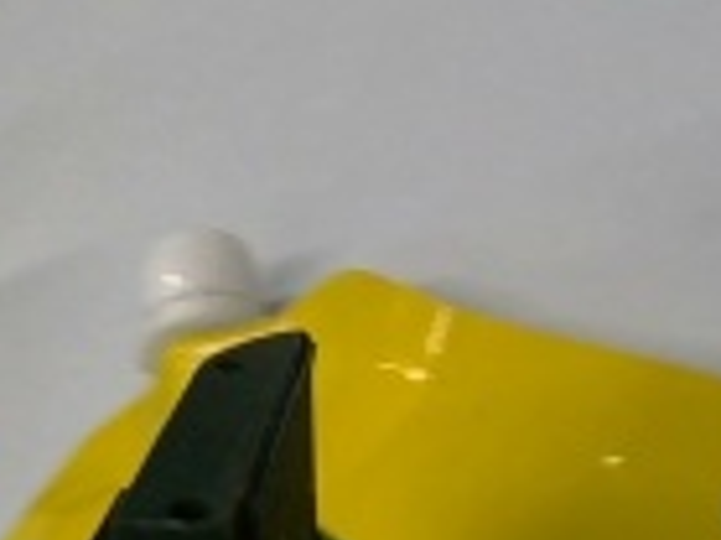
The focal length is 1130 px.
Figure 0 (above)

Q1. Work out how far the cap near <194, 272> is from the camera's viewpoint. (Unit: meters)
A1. 0.203

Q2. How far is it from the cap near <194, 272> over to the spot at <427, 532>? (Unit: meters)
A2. 0.084

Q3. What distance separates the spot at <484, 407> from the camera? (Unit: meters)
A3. 0.140

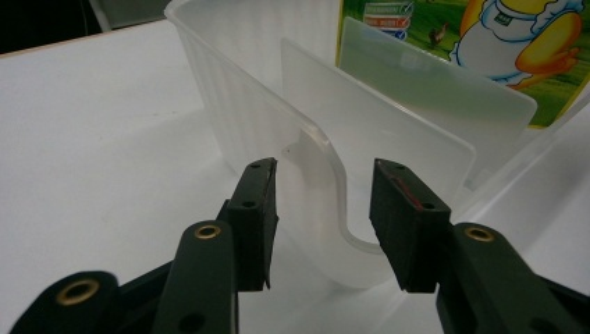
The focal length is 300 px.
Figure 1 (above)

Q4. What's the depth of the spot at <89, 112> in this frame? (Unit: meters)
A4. 0.232

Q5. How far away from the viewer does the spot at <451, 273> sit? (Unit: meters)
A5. 0.067

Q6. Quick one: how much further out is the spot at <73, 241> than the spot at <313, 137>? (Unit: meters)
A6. 0.085

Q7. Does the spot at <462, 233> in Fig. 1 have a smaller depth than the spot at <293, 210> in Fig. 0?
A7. yes

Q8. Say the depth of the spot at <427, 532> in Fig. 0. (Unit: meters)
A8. 0.134

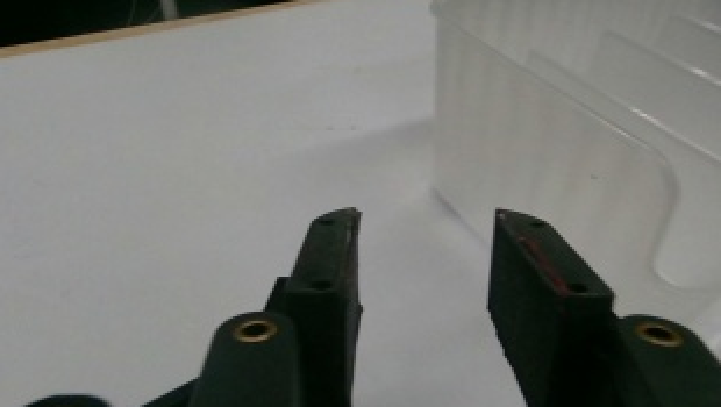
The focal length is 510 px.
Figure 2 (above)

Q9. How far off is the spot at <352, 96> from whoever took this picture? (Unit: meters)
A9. 0.321

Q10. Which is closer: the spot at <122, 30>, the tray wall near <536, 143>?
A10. tray wall near <536, 143>

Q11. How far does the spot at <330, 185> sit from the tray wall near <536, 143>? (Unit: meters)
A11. 0.115

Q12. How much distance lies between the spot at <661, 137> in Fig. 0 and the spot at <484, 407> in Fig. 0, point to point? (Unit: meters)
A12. 0.053

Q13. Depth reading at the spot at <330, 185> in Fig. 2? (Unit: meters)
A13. 0.257

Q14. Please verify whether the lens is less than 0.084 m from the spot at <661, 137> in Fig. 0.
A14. no

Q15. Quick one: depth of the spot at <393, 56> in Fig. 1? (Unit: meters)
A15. 0.181

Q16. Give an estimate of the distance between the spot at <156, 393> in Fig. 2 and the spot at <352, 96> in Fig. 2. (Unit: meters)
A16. 0.209

